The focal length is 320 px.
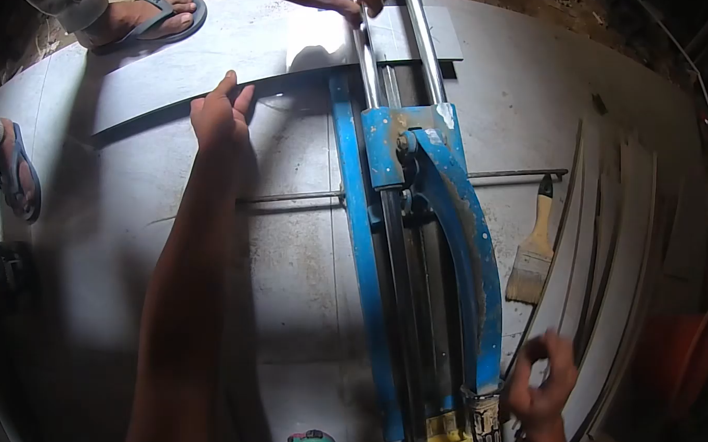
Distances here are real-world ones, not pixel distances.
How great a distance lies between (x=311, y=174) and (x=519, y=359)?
0.352 m

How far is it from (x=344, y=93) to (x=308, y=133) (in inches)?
2.93

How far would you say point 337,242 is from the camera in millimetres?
437

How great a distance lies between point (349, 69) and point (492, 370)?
1.310 ft

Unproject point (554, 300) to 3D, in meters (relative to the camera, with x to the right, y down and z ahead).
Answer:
(0.336, 0.131, 0.449)

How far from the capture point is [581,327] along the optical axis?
449 millimetres

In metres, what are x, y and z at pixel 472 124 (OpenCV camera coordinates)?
(0.183, -0.152, 0.458)

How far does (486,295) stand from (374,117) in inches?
8.56

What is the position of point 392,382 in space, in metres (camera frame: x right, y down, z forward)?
(0.055, 0.233, 0.420)

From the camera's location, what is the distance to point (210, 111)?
0.344m

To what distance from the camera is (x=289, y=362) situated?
0.434 meters

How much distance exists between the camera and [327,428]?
1.448 ft

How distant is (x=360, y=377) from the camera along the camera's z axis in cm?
44.3

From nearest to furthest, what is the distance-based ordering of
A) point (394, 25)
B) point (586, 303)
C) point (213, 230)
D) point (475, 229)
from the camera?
point (475, 229), point (213, 230), point (394, 25), point (586, 303)

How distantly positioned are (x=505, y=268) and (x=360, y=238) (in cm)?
24.3

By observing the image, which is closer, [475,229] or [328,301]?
[475,229]

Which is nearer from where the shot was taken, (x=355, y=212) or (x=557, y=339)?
(x=557, y=339)

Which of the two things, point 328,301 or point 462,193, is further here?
point 328,301

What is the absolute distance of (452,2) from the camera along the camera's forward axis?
455mm

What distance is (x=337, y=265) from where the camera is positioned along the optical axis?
43.9cm

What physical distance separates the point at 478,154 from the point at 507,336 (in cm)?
30.4

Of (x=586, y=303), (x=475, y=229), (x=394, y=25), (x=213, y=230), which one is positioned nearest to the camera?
(x=475, y=229)

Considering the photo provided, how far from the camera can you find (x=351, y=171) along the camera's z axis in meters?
0.409
